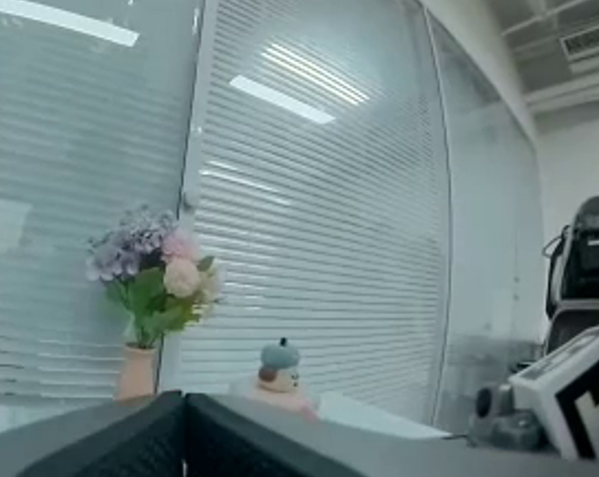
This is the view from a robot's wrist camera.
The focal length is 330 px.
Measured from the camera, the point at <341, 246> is 887 mm away.
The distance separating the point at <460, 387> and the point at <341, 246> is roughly 1053 mm.
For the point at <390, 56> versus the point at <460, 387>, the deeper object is the point at <460, 387>.
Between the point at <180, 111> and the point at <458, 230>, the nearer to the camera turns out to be the point at <180, 111>.
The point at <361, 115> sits 994 mm from the camera.
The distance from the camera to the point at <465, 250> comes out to 1464 mm.
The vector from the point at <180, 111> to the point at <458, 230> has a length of 1228 mm.
